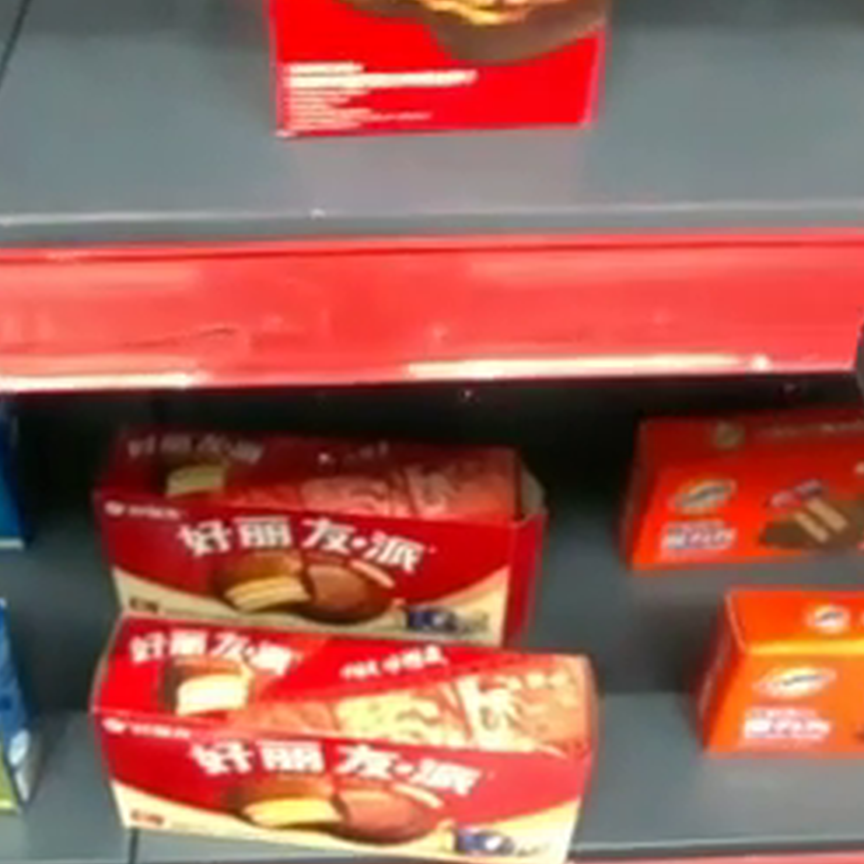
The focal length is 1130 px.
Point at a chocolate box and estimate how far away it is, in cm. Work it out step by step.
Pixel: (295, 533)
Edge pixels: (101, 524), (541, 548)
Span in the image = √((541 − 101)² + (548 − 524)²) = 441 px
True span ≈ 24.6 cm
Depth = focal length × true span ÷ span in the image = 1130 × 24.6 ÷ 441 = 63.0 cm
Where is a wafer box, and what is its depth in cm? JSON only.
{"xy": [837, 676], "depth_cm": 57.2}
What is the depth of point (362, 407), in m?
0.711
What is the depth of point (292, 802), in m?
0.550
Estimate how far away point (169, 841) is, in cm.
57.8
